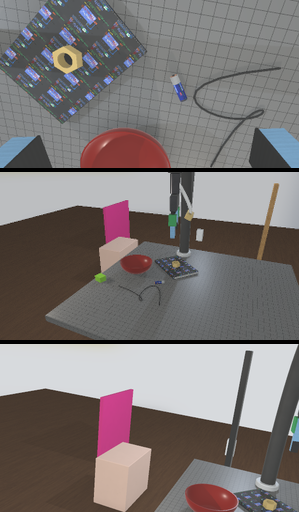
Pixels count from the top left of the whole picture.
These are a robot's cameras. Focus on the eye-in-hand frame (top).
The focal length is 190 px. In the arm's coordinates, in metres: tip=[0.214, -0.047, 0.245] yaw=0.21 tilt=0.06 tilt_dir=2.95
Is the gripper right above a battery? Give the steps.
Battery: at (178, 87)
Where the gripper would land: (167, 55)
Gap right in the picture ≈ 0.018 m
Gap up in the picture ≈ -0.054 m
Picture right, in the arm's axes = (cos(yaw), sin(yaw)) = (cos(0.21), sin(0.21)) = (0.978, 0.208)
Picture up, in the arm's axes = (-sin(yaw), cos(yaw)) = (-0.208, 0.978)
Move = gap right × picture right + gap up × picture up = 0.018 × (0.978, 0.208) + (-0.054) × (-0.208, 0.978) = (0.029, -0.049) m
New position = tip + move = (0.214, -0.047) + (0.029, -0.049) = (0.243, -0.096) m
Length of the move = √(0.029² + (-0.049)²) = 0.057 m
Lined up (within 0.02 m)? 0.057 ≥ 0.02, so no
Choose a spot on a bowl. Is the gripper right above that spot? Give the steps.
Bowl: at (126, 165)
Where the gripper would land: (167, 55)
Gap right in the picture ≈ -0.101 m
Gap up in the picture ≈ -0.239 m
Picture right, in the arm's axes = (cos(yaw), sin(yaw)) = (cos(0.21), sin(0.21)) = (0.978, 0.208)
Picture up, in the arm's axes = (-sin(yaw), cos(yaw)) = (-0.208, 0.978)
Move = gap right × picture right + gap up × picture up = -0.101 × (0.978, 0.208) + (-0.239) × (-0.208, 0.978) = (-0.049, -0.255) m
New position = tip + move = (0.214, -0.047) + (-0.049, -0.255) = (0.165, -0.302) m
Length of the move = √((-0.049)² + (-0.255)²) = 0.260 m
Lined up (within 0.02 m)? 0.260 ≥ 0.02, so no
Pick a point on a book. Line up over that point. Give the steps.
Book: at (80, 30)
Where the gripper would land: (167, 55)
Gap right in the picture ≈ -0.138 m
Gap up in the picture ≈ 0.047 m
Picture right, in the arm's axes = (cos(yaw), sin(yaw)) = (cos(0.21), sin(0.21)) = (0.978, 0.208)
Picture up, in the arm's axes = (-sin(yaw), cos(yaw)) = (-0.208, 0.978)
Move = gap right × picture right + gap up × picture up = -0.138 × (0.978, 0.208) + 0.047 × (-0.208, 0.978) = (-0.145, 0.017) m
New position = tip + move = (0.214, -0.047) + (-0.145, 0.017) = (0.069, -0.030) m
Length of the move = √((-0.145)² + 0.017²) = 0.146 m
Lined up already (within 0.02 m)? 0.146 ≥ 0.02, so no
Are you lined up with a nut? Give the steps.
Nut: at (62, 61)
Where the gripper would land: (167, 55)
Gap right in the picture ≈ -0.176 m
Gap up in the picture ≈ 0.000 m
Picture right, in the arm's axes = (cos(yaw), sin(yaw)) = (cos(0.21), sin(0.21)) = (0.978, 0.208)
Picture up, in the arm's axes = (-sin(yaw), cos(yaw)) = (-0.208, 0.978)
Move = gap right × picture right + gap up × picture up = -0.176 × (0.978, 0.208) + 0.000 × (-0.208, 0.978) = (-0.172, -0.037) m
New position = tip + move = (0.214, -0.047) + (-0.172, -0.037) = (0.042, -0.084) m
Length of the move = √((-0.172)² + (-0.037)²) = 0.176 m
Lined up (within 0.02 m)? 0.176 ≥ 0.02, so no
